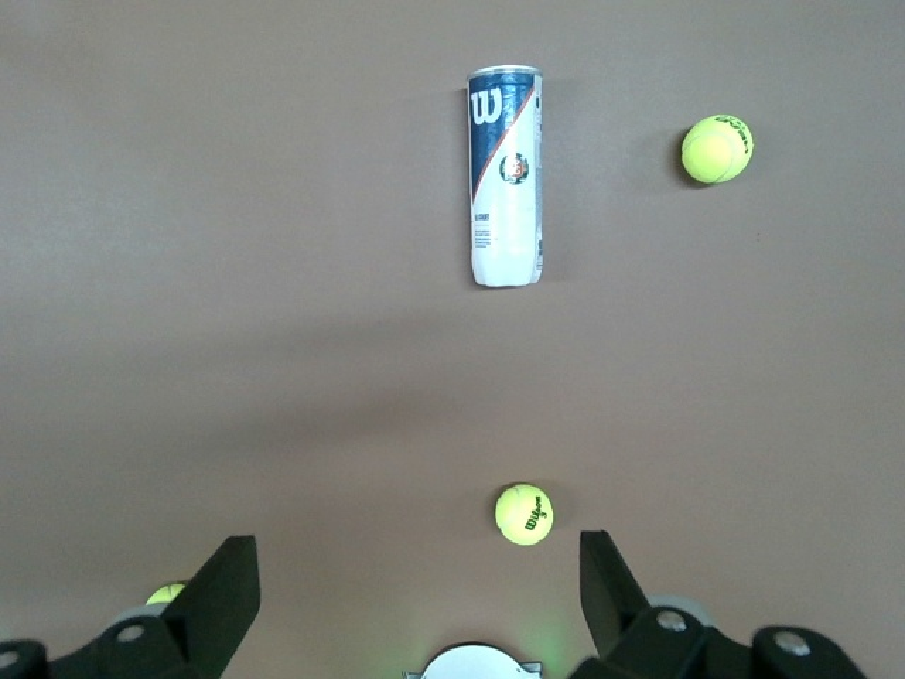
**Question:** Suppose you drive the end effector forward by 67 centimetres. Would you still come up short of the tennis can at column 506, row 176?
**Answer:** No

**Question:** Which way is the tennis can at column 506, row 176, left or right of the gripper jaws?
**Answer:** Right

